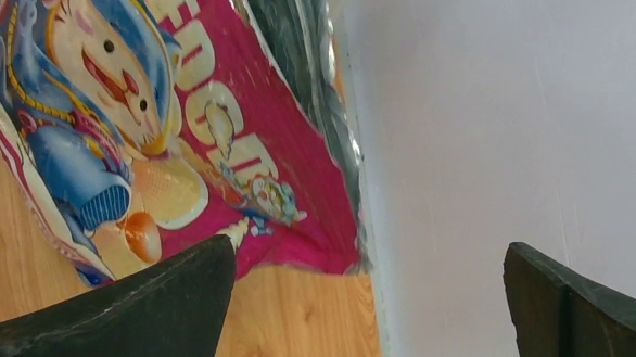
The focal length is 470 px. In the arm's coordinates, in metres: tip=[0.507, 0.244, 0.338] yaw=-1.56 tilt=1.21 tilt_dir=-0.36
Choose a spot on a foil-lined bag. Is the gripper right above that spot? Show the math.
Foil-lined bag: at (152, 74)
Spot straight below the gripper: (275, 257)
Offset right in the picture ≈ -0.047 m
Offset up in the picture ≈ 0.072 m
Picture right, in the arm's axes = (cos(yaw), sin(yaw)) = (cos(-1.56), sin(-1.56)) = (0.011, -1.000)
Picture up, in the arm's axes = (-sin(yaw), cos(yaw)) = (1.000, 0.011)
Move = offset right × picture right + offset up × picture up = -0.047 × (0.011, -1.000) + 0.072 × (1.000, 0.011) = (0.071, 0.048) m
Goal = tip + move = (0.507, 0.244) + (0.071, 0.048) = (0.578, 0.292) m
Distance to move = √(0.071² + 0.048²) = 0.086 m
Lined up (within 0.02 m)? 0.086 ≥ 0.02, so no
